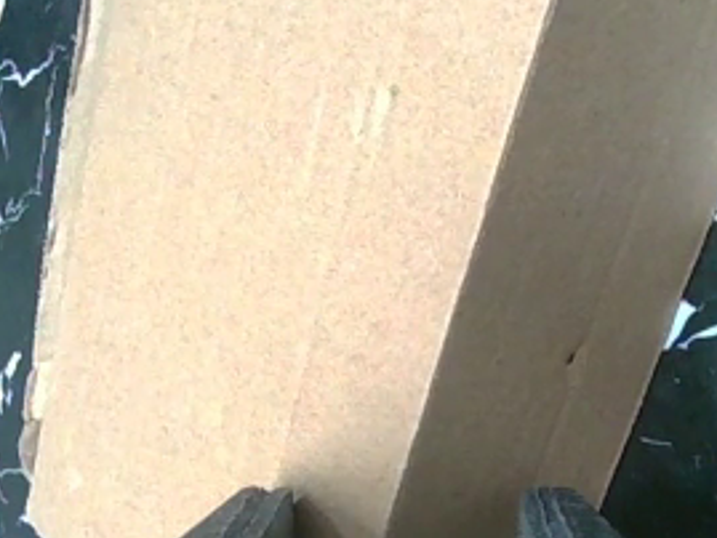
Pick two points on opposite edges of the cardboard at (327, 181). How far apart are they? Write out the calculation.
True size ~ 10.7 cm
Edge pixels: (75, 84), (669, 314)
Size in pixels = sqrt((669 - 75)**2 + (314 - 84)**2) = 637 px
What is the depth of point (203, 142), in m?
0.155
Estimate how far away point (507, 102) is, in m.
0.116
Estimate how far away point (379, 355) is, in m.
0.132
